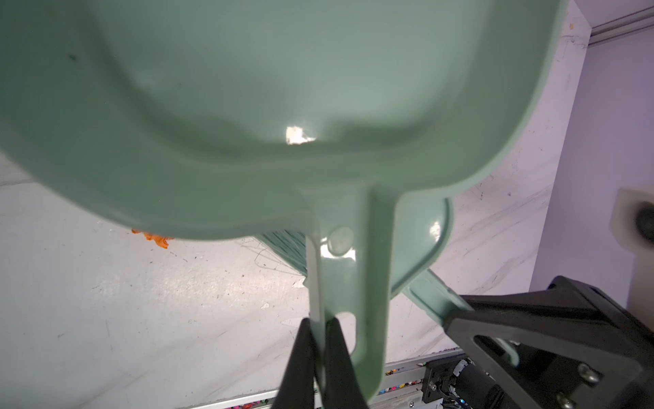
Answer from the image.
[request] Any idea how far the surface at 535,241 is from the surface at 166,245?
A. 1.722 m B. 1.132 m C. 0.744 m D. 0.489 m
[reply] C. 0.744 m
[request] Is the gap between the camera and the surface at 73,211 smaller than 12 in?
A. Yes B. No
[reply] A. Yes
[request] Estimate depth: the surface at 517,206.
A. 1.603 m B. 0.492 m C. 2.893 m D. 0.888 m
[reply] B. 0.492 m
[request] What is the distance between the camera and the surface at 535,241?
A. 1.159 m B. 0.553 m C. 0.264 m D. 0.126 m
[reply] B. 0.553 m
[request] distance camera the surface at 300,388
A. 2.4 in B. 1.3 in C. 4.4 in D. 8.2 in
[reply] A. 2.4 in
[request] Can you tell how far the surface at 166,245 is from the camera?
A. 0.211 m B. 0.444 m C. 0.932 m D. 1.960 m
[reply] A. 0.211 m
